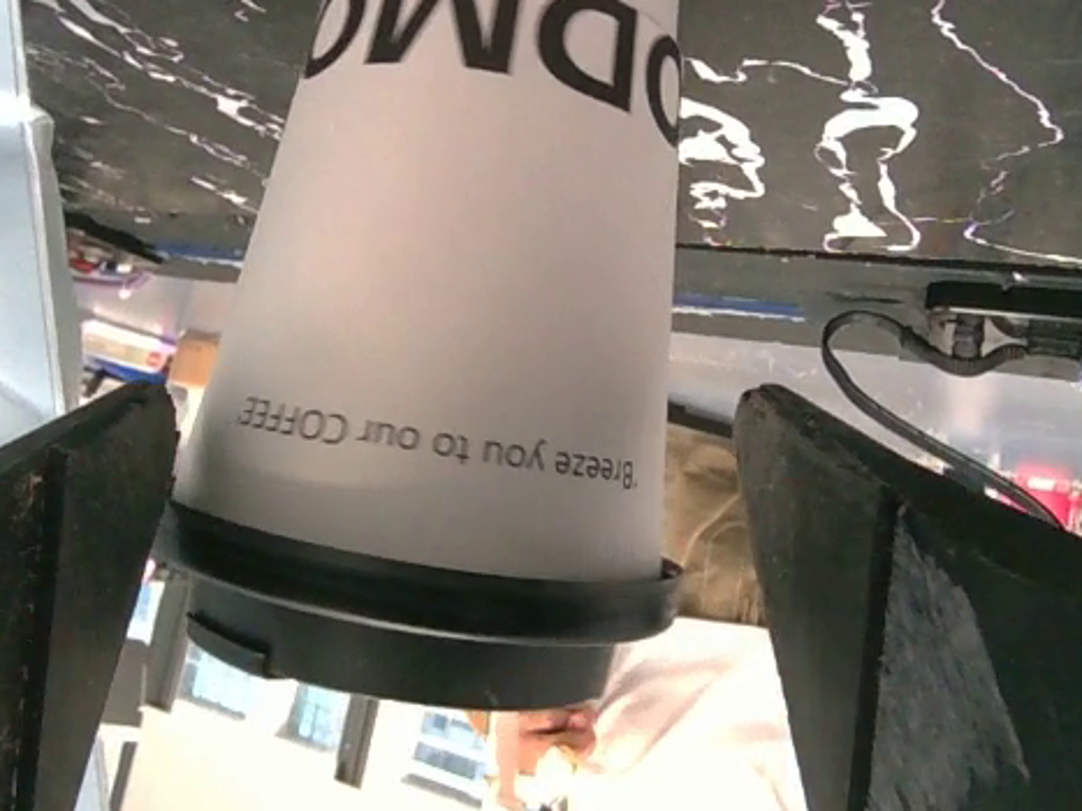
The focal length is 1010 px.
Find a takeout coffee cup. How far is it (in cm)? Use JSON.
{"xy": [446, 251], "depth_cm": 13.7}
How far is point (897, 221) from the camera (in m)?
0.282
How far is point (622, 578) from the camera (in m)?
0.135
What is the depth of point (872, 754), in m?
0.098
